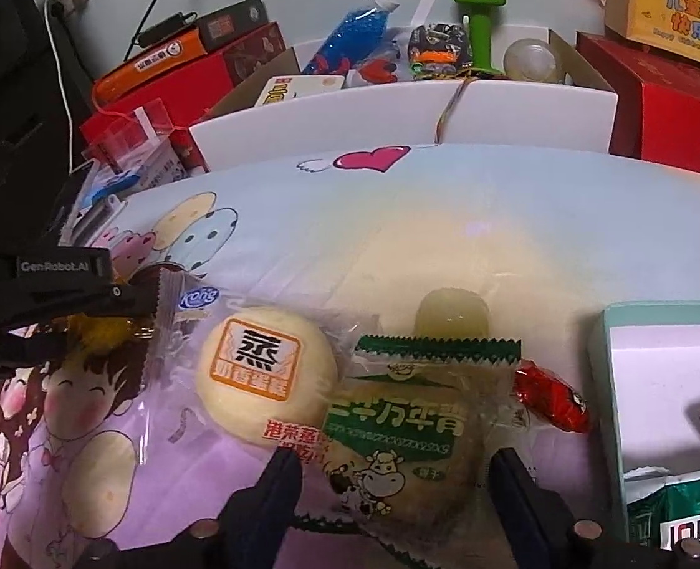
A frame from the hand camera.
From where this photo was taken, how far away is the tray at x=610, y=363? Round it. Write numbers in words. Eleven centimetres.
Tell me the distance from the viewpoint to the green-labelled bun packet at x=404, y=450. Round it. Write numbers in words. Ten centimetres.
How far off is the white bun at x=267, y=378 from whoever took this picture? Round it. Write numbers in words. Thirteen centimetres.
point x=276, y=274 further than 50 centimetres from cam No.
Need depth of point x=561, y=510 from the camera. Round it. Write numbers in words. Seven centimetres.
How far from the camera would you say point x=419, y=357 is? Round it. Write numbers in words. Thirteen centimetres.
